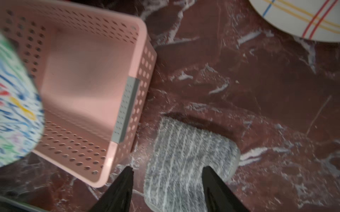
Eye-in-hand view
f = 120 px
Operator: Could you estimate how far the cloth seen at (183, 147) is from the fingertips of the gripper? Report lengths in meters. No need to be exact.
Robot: The cloth seen at (183, 147) is 0.09 m away.
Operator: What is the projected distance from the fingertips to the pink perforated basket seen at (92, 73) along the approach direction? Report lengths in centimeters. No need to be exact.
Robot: The pink perforated basket seen at (92, 73) is 19 cm ahead.
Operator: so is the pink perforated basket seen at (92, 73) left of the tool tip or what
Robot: Yes.
